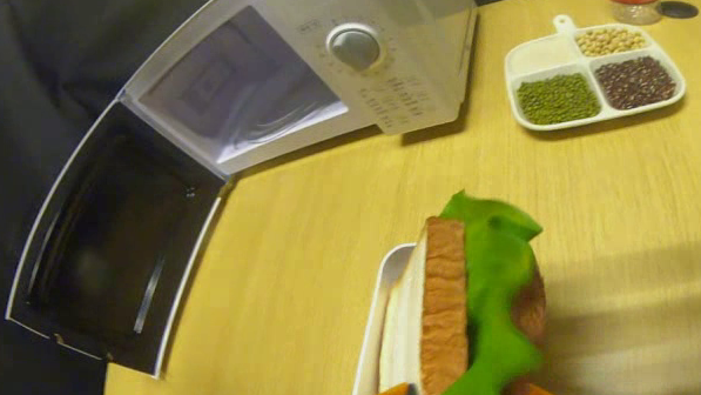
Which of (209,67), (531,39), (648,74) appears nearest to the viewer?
(648,74)

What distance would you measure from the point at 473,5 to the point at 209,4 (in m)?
0.354

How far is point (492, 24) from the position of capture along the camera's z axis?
427 millimetres

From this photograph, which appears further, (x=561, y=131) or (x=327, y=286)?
(x=327, y=286)

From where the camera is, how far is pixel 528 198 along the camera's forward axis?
25.0 centimetres

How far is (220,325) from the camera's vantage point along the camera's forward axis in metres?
0.417

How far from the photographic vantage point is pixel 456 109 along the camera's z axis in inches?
12.73

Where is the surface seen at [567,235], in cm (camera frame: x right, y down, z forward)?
(14.0, 2.7, 21.4)

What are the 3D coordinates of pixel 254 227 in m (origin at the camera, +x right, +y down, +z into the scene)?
(-0.127, 0.041, 0.478)

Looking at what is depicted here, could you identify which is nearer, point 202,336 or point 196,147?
point 202,336

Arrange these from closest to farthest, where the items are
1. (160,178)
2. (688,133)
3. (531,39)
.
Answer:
(688,133) < (531,39) < (160,178)

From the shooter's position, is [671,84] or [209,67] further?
[209,67]

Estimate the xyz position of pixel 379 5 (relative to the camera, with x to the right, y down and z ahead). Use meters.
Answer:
(0.011, -0.160, 0.243)

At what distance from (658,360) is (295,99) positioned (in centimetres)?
45.1

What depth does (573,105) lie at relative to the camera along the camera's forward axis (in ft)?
0.845

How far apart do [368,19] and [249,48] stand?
17.0 centimetres

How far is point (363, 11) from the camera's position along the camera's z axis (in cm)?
24.9

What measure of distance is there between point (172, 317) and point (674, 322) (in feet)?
1.913

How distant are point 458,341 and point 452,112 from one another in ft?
0.853

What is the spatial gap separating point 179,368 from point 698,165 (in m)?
0.630

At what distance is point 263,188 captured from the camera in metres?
0.519

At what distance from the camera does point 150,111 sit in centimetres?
48.4

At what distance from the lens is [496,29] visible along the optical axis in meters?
0.413
